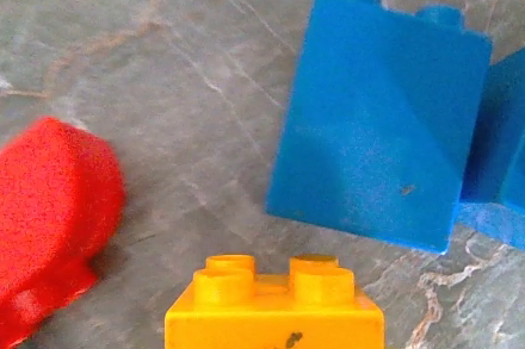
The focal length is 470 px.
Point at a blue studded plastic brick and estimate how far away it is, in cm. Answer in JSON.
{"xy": [384, 104], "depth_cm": 7.8}
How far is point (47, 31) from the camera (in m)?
0.106
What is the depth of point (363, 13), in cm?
7.8
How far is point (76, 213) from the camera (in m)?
0.077
